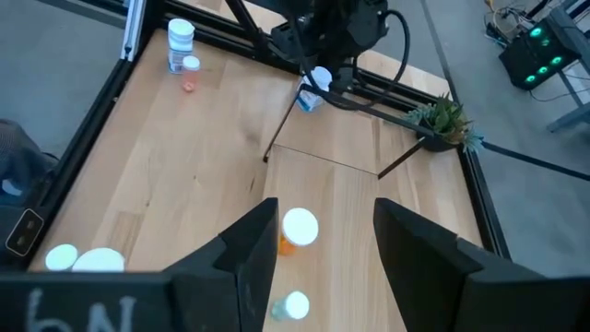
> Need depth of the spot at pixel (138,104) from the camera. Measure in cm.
I'd say 48.6 cm.
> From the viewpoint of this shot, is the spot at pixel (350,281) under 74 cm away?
Yes.
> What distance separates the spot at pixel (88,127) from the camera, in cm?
About 43.5 cm from the camera.
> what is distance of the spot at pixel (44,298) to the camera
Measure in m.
Approximately 0.035 m.
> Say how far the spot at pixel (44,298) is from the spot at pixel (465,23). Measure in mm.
Somewhere around 4263 mm.
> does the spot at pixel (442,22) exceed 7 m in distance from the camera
No.
